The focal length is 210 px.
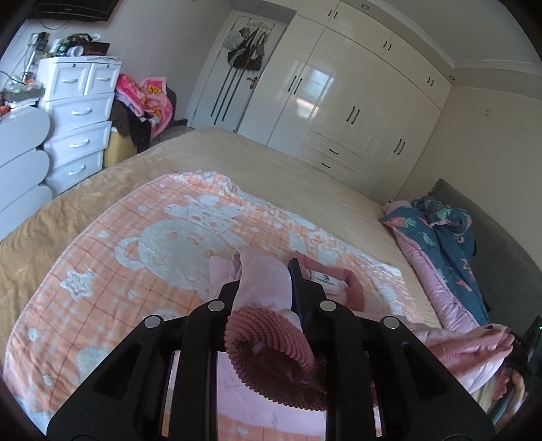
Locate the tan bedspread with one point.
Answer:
(271, 170)

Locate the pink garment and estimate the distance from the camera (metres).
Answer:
(261, 288), 0.087 metres

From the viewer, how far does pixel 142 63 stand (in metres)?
1.260

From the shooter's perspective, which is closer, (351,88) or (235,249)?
(235,249)

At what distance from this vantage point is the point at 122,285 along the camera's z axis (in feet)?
0.889

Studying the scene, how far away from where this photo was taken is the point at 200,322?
0.225 ft

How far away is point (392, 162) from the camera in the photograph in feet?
7.990

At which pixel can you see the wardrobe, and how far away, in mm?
[339,102], 2145 mm

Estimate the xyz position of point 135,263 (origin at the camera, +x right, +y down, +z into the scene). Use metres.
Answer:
(-0.249, 0.088, 0.319)

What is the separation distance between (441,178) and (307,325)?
9.157 feet

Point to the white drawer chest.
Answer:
(78,119)

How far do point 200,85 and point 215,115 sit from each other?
1.804 ft

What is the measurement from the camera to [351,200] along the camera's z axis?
4.614 ft

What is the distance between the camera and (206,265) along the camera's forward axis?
40.9 centimetres

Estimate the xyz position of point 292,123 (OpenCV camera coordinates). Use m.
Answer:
(0.259, -1.113, 2.337)

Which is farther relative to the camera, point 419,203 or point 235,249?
point 419,203

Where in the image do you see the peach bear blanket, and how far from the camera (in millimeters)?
[142,258], 337 millimeters

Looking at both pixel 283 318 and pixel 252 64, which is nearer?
pixel 283 318

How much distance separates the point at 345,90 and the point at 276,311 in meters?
2.662

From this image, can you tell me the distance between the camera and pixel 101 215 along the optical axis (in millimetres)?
345

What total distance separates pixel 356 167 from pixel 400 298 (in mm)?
2236

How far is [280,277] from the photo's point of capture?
0.095 m
